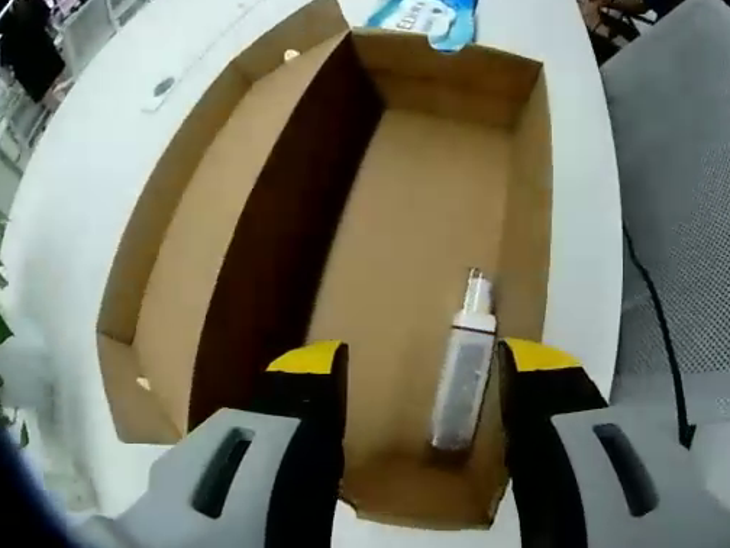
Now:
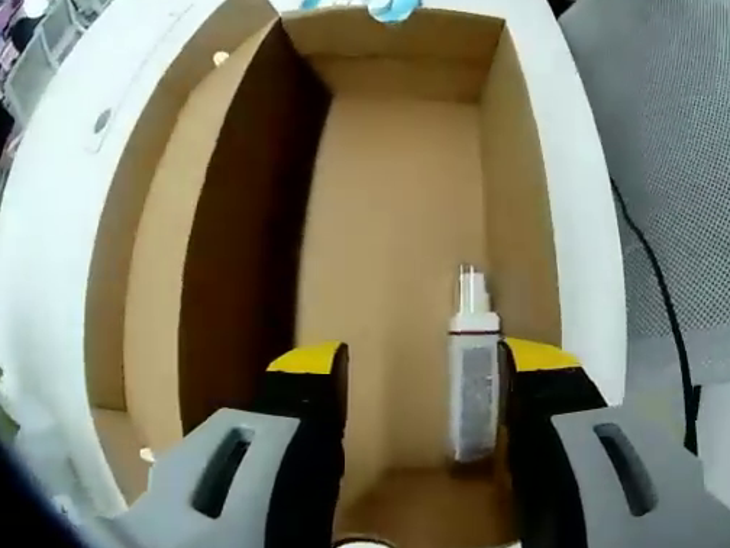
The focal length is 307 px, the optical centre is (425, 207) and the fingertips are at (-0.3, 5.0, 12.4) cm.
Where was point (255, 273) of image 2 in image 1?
[290, 251]
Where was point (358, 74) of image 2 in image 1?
[410, 91]
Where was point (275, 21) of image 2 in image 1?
[346, 34]
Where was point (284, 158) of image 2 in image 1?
[334, 154]
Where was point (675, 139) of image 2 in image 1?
[694, 189]
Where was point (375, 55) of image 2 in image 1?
[428, 78]
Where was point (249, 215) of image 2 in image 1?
[297, 197]
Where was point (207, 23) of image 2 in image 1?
[283, 24]
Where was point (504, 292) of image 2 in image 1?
[504, 298]
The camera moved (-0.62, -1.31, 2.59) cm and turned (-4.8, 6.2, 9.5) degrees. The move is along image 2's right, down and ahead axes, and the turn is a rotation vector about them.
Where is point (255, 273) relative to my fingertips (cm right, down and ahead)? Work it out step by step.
Same point in image 1: (290, 251)
Lens distortion: too large to triangulate
Estimated depth ≈ 15.3 cm
Right of the camera ≈ -9.7 cm
Down from the camera ≈ 3.7 cm
Offset = (right, down, depth) - fingertips = (-9.7, 3.7, 15.3) - (-0.3, 5.0, 12.4) = (-9.4, -1.3, 2.9) cm
If I closed now, would that point be between the fingertips? no
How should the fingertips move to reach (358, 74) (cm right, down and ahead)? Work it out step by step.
Same point in image 1: (410, 91)
Lens distortion: small
Corrected for the turn = (410, 91) rotated by (4.8, -6.2, -9.5) degrees = (353, 66)
Disparity in y = 66 - 74 = -8 px, too small to triangulate
Estimated depth ≈ 21.3 cm
Right of the camera ≈ -5.1 cm
Down from the camera ≈ -10.1 cm
Offset = (right, down, depth) - fingertips = (-5.1, -10.1, 21.3) - (-0.3, 5.0, 12.4) = (-4.8, -15.1, 8.9) cm
If I closed now, would that point be between the fingertips? no
